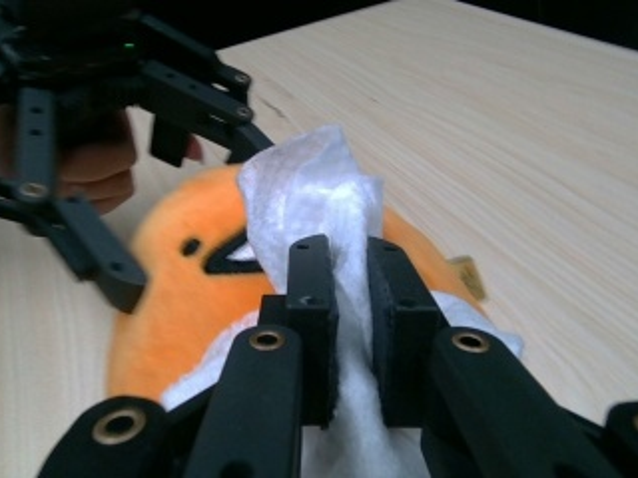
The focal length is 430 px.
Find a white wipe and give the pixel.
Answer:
[316,190]

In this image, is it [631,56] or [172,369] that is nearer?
[172,369]

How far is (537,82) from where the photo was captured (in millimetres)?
405

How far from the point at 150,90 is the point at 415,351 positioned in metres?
0.160

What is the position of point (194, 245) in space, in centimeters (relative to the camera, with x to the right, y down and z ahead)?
(-3.9, 0.2, 13.4)

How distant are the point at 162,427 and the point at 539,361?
0.195m

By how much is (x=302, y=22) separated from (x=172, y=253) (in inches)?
24.12

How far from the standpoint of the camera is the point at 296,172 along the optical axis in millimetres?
131

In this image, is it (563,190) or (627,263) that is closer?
(627,263)

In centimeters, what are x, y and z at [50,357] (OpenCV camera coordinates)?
(-14.1, 6.2, 21.9)

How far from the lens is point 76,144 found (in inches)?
7.37

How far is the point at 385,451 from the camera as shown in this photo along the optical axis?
0.076m

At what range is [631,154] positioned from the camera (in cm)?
31.6

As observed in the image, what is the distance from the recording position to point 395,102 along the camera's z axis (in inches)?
15.61

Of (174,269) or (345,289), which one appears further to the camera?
(174,269)

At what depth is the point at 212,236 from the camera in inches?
5.25

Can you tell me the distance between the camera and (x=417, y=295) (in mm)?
78

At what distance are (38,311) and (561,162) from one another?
354 millimetres
